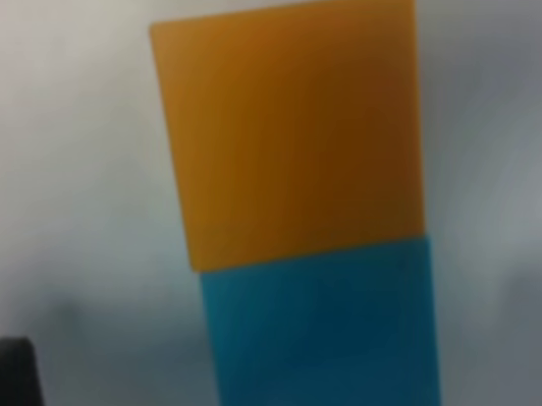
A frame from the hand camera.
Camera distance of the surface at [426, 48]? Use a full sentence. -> Looking through the camera, the surface at [426, 48] is about 15.3 cm away.
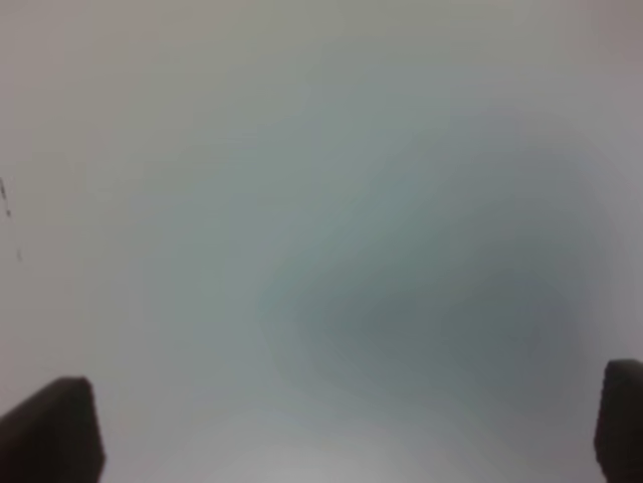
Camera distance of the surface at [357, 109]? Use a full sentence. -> Looking through the camera, the surface at [357, 109] is about 36.9 cm away.
